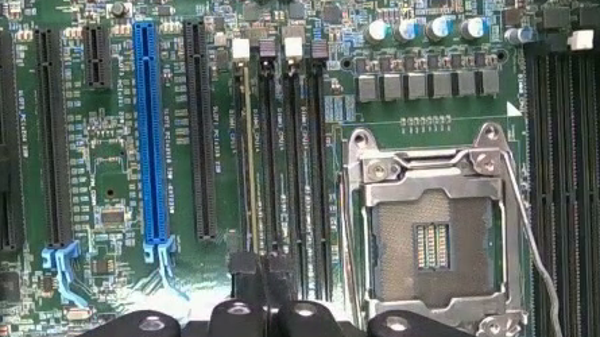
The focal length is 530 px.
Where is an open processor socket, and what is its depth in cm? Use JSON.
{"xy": [430, 240], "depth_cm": 22.6}
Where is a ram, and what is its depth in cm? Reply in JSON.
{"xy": [246, 166], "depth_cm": 22.6}
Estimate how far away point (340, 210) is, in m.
0.225
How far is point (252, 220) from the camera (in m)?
0.225
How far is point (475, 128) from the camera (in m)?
0.227
